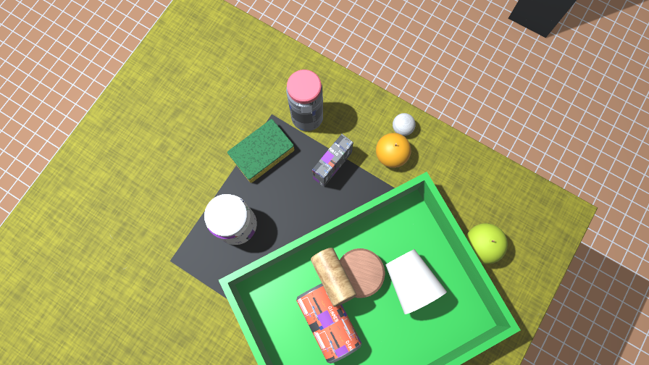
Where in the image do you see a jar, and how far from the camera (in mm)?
(230,219), 836 mm

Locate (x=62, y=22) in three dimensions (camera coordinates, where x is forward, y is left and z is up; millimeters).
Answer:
(2054, 1054, 643)

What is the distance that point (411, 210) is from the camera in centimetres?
94.6

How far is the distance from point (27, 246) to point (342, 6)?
1.530 metres

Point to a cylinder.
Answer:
(333, 277)

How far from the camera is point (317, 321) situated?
84.0cm

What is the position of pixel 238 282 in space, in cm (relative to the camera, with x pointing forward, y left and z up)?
(90.6, 15.2, -17.7)

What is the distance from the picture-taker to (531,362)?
1.744 m

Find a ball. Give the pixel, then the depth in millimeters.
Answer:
(403, 124), 945 millimeters

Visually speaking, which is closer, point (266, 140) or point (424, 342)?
point (424, 342)

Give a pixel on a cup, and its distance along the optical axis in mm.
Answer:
[413,282], 842 mm

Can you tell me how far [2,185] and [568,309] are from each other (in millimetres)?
2100

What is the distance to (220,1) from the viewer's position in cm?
105.3

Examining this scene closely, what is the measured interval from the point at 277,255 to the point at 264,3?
1488 mm

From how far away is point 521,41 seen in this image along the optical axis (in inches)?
79.72

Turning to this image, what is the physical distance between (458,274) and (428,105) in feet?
3.786

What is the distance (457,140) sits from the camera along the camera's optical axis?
981mm

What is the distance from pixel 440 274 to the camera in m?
0.918

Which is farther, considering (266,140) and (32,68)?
(32,68)

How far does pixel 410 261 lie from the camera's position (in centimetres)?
85.4
